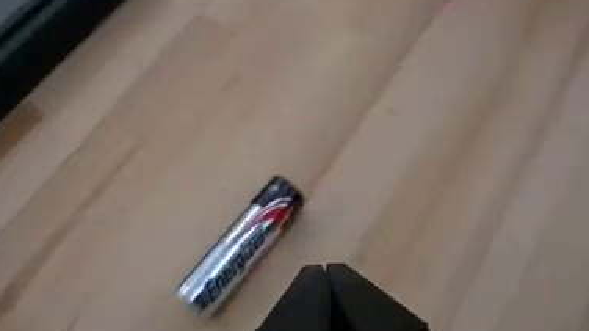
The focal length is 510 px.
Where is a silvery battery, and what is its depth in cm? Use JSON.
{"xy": [242, 247], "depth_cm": 15.7}
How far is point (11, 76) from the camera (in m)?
0.21
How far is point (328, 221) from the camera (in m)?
0.17
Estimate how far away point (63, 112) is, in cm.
20.7
